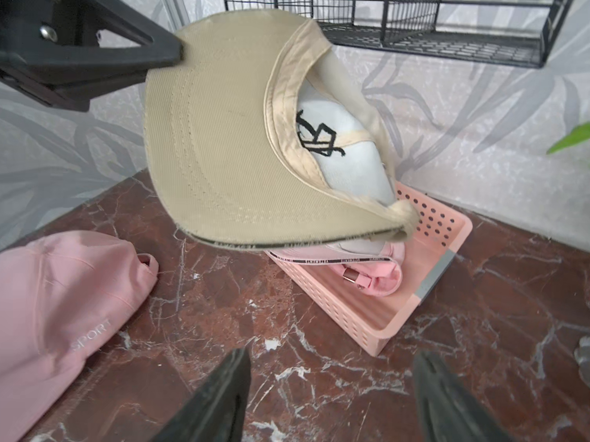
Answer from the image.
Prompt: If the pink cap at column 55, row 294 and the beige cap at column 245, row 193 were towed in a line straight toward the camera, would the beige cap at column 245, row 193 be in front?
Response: yes

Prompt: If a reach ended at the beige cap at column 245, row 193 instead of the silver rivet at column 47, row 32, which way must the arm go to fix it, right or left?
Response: left

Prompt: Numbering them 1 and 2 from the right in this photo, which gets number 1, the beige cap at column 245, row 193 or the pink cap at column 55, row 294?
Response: the beige cap

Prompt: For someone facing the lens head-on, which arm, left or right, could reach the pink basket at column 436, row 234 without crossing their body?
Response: left

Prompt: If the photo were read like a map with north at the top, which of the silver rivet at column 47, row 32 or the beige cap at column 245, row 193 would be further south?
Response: the beige cap

